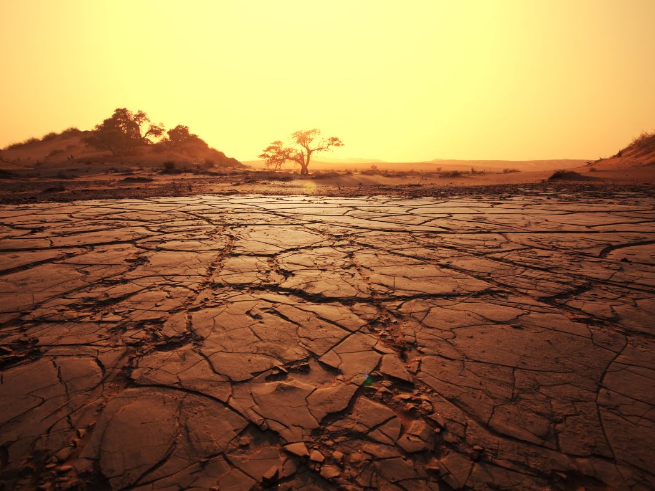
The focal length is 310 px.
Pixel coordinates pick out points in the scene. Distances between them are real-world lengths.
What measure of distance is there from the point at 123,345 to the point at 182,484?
0.91 meters

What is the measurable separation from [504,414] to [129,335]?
182 centimetres

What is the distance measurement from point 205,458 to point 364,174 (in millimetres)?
17803

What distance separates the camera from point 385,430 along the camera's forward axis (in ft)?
3.74

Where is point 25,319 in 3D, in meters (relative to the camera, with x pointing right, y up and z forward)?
(-1.76, -0.43, 1.76)

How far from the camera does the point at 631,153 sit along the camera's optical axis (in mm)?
15121

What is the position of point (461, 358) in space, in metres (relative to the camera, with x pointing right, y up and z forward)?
(0.65, -0.55, 1.52)

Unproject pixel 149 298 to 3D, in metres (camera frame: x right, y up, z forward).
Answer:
(-1.21, -0.36, 2.06)

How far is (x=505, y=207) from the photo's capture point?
5.68 metres

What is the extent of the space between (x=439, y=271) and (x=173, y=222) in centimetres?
356

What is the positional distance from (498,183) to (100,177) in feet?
51.7

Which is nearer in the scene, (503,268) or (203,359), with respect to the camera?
(203,359)

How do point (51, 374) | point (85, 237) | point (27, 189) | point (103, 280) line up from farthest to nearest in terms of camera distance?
point (27, 189) > point (85, 237) > point (103, 280) > point (51, 374)

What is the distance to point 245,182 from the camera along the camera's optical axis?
11284mm

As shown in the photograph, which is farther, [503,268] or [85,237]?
[85,237]

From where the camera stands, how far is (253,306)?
1.97 m

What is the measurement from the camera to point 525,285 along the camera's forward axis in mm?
2342

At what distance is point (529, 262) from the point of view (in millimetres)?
2797

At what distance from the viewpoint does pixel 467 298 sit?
2.13 m

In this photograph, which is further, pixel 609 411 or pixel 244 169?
pixel 244 169

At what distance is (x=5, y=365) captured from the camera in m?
1.39

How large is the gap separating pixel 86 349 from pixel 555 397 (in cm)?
215

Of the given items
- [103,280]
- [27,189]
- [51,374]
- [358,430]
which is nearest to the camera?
[358,430]
